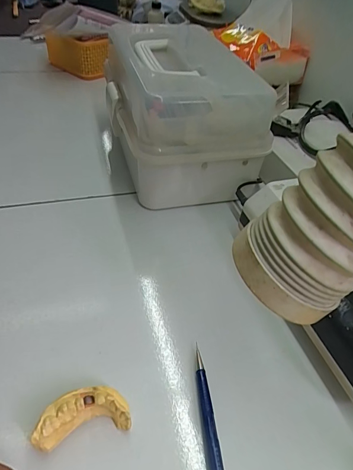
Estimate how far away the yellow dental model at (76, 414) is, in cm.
21.6
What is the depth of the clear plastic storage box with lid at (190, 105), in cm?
44.4
